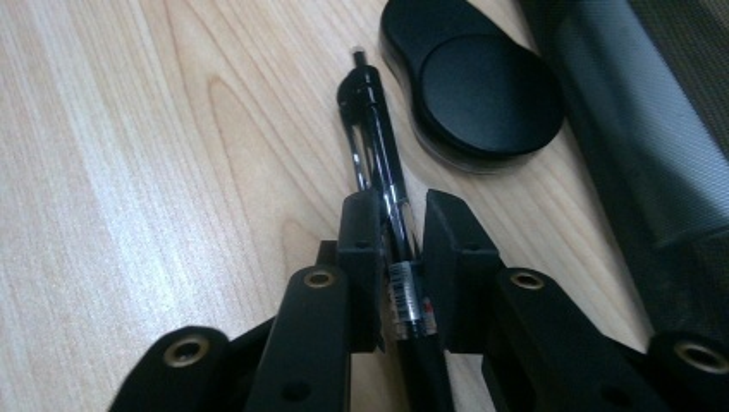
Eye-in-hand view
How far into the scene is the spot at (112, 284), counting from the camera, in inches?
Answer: Looks like 4 inches.
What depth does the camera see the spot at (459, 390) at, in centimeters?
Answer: 9 centimeters or so.
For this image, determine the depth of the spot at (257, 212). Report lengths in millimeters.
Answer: Roughly 114 millimeters from the viewpoint.
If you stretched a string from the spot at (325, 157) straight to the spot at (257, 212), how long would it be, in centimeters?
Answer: Best guess: 3 centimeters.
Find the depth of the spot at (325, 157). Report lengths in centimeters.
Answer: Depth: 12 centimeters.
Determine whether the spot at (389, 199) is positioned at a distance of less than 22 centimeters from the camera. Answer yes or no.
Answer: Yes
